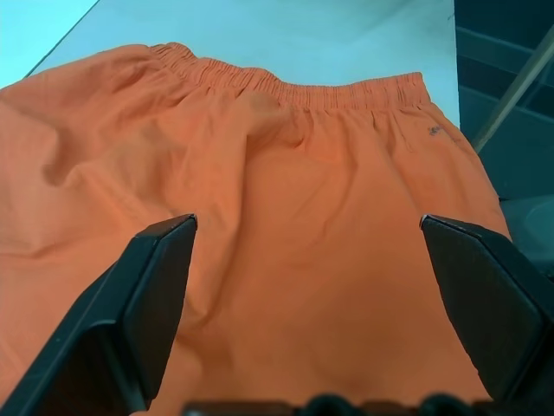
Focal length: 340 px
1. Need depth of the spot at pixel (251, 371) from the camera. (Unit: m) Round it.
About 0.17 meters.
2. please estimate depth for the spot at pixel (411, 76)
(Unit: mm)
About 270 millimeters.
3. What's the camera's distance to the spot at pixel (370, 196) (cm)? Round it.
About 21 centimeters.
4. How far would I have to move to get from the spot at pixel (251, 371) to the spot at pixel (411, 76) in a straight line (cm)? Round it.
About 25 centimeters.
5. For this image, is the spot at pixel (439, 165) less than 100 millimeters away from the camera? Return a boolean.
False
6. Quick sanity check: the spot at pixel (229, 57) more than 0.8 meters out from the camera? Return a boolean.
False
